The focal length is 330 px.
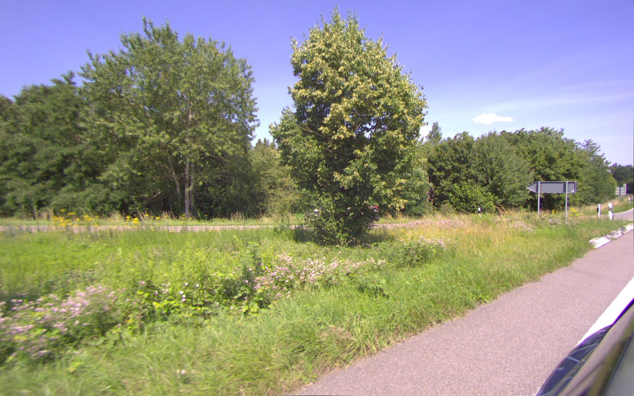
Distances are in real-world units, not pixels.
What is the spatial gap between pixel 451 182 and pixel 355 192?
28508 millimetres

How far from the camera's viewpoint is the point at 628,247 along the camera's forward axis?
970 centimetres

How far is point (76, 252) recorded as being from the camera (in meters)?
10.2

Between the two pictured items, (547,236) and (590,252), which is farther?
(547,236)

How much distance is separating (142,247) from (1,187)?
27990 mm

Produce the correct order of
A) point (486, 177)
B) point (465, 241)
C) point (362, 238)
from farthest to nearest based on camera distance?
point (486, 177) > point (362, 238) > point (465, 241)

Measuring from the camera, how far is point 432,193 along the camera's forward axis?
38732 mm

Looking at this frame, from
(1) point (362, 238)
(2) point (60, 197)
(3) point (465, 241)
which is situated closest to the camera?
(3) point (465, 241)

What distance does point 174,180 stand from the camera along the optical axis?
28.5m

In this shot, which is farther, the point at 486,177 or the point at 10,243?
the point at 486,177

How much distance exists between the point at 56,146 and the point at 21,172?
3.14 metres

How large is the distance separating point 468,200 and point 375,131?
26.4 meters

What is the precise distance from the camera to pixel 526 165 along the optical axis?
114 feet

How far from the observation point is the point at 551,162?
37494 mm

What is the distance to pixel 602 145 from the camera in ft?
224

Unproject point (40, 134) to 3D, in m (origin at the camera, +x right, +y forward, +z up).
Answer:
(-22.63, 27.19, 4.80)

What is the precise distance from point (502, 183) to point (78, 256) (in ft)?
119

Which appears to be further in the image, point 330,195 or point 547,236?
point 547,236

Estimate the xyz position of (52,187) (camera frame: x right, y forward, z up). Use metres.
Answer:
(-22.27, 28.03, 0.57)

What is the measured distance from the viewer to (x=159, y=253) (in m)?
8.53

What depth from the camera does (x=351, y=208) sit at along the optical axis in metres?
9.29

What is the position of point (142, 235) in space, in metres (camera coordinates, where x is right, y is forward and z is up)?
(-5.76, 11.08, -1.35)

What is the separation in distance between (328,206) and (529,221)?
9687 millimetres
